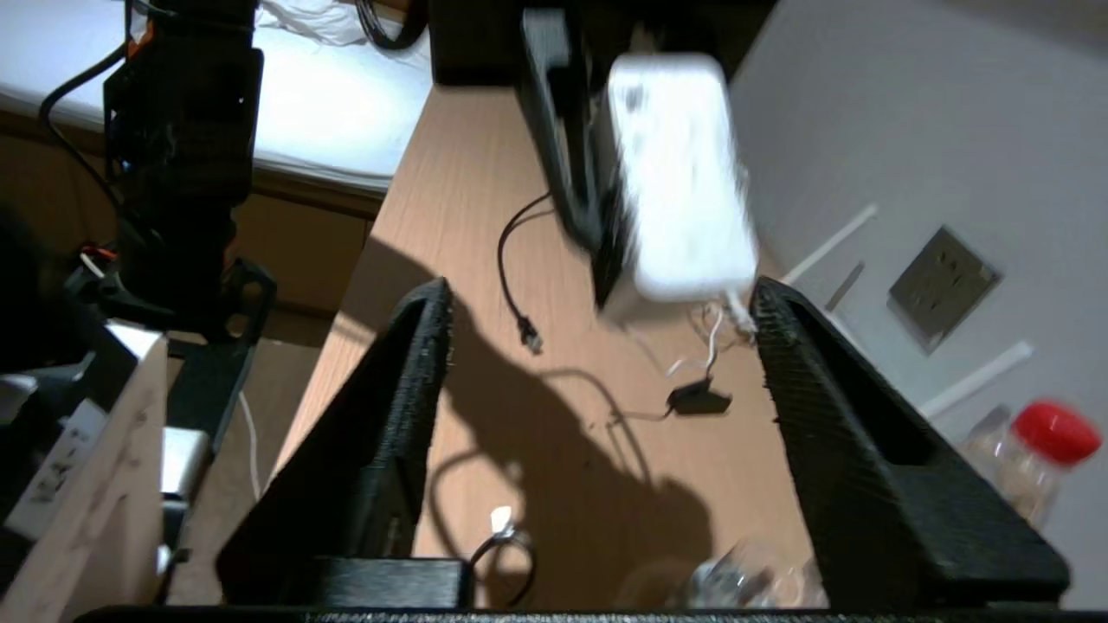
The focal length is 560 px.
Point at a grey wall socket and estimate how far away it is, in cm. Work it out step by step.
Pixel: (944, 286)
Opposite edges: (905, 325), (972, 252)
Span in the image = sqrt((972 - 905)**2 + (325 - 252)**2) = 99 px
Actual span ~ 10.4 cm
Distance from the camera = focal length * actual span / span in the image = 560 * 10.4 / 99 = 58.8 cm
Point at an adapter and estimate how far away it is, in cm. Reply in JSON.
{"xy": [685, 183], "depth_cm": 12.5}
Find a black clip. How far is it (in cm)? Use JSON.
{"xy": [699, 399], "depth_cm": 55.5}
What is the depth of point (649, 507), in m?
0.437
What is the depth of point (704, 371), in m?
0.607
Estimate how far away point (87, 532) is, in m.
0.192
